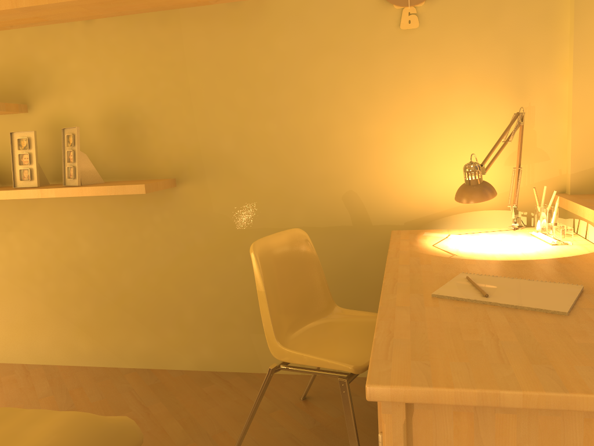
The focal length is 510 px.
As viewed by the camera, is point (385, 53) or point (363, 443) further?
point (385, 53)

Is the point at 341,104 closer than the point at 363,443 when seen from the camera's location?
No

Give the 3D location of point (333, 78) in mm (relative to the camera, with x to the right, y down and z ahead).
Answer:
(159, -624, 2227)

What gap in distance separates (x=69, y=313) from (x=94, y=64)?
1.28m

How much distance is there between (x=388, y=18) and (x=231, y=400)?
177 cm

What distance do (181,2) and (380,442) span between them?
1986mm

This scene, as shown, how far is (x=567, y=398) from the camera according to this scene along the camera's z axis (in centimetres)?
77

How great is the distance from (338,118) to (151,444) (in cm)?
153

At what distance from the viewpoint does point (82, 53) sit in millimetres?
2449

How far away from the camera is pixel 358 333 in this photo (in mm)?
1857

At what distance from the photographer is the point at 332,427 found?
2020 mm

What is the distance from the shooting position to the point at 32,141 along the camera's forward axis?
242cm

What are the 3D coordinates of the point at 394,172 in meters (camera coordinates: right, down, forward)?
(0.42, -0.22, 2.24)

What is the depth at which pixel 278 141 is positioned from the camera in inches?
91.5

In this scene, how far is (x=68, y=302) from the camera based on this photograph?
106 inches

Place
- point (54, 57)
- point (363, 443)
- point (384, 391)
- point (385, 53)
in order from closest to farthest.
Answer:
point (384, 391) < point (363, 443) < point (385, 53) < point (54, 57)

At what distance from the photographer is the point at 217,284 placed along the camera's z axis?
8.22 feet

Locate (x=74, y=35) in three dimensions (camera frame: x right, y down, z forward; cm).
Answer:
(-106, -89, 244)

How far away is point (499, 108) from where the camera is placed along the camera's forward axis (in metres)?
2.11

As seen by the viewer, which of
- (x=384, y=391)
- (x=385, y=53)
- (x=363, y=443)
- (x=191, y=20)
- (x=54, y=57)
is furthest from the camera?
(x=54, y=57)

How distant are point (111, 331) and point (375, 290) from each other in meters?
1.39

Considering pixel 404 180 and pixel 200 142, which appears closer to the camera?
pixel 404 180

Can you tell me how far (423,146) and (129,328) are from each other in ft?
5.63
